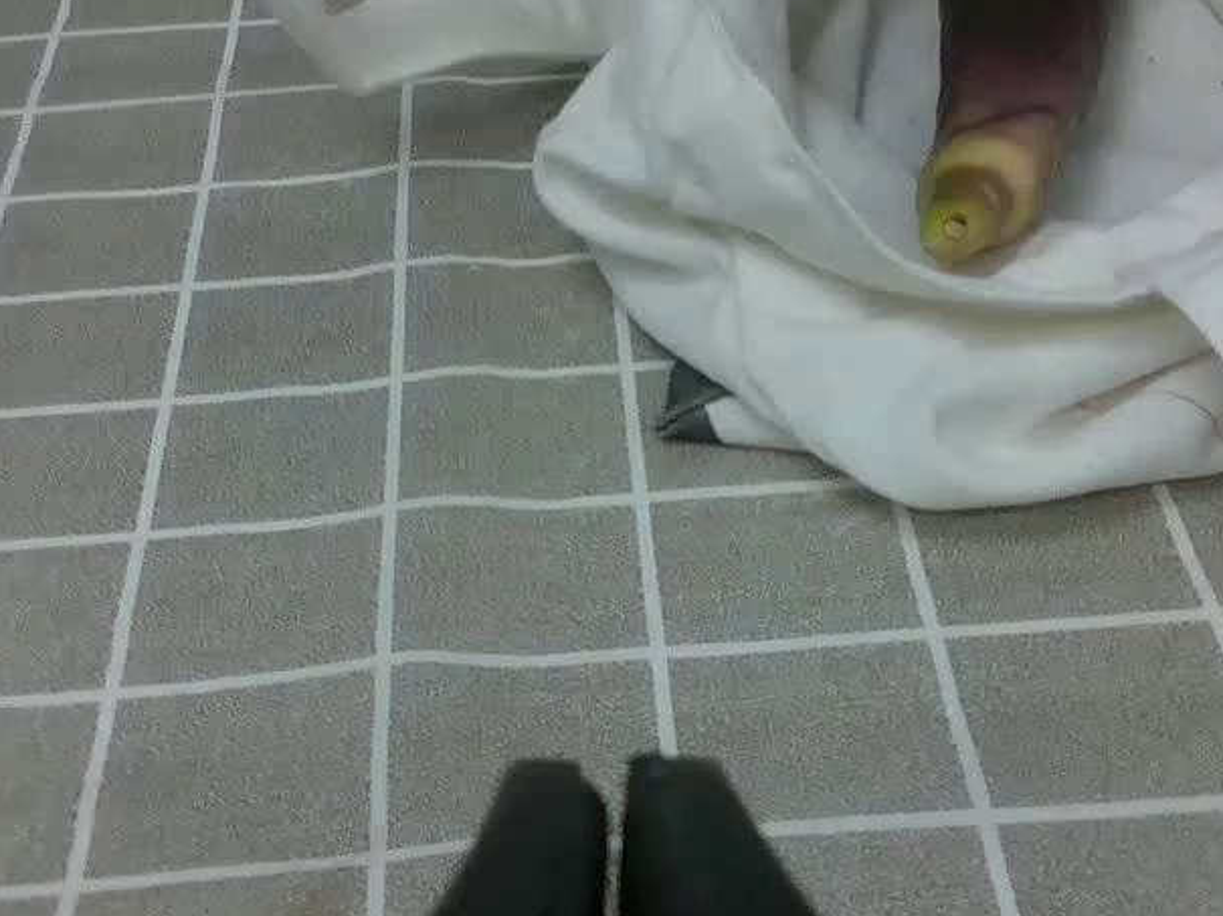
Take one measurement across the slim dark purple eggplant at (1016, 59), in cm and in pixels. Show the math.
Actual size ≈ 3.3 cm
Edges: (940, 52), (1101, 67)
Apparent size = √((1101 - 940)² + (67 - 52)²) = 162 px
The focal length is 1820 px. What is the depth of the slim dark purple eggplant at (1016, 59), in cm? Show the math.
Distance from the camera = focal length × actual size / apparent size = 1820 × 3.3 / 162 = 37.1 cm
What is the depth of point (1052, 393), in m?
0.311
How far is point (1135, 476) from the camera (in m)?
0.318
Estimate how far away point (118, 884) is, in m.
0.276
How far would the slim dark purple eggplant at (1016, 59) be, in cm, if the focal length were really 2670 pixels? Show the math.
Distance from the camera = focal length × actual size / apparent size = 2670 × 3.3 / 162 = 54.4 cm
